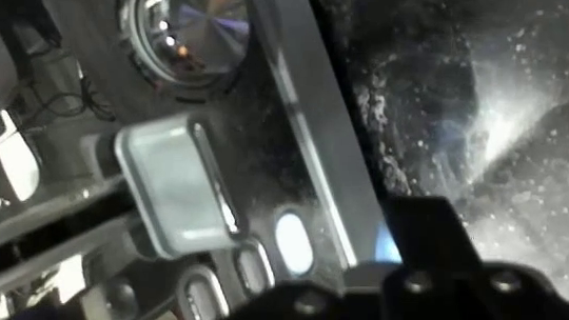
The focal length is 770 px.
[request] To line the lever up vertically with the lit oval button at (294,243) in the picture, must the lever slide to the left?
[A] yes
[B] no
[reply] B
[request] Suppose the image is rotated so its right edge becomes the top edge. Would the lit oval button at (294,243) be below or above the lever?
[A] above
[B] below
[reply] A
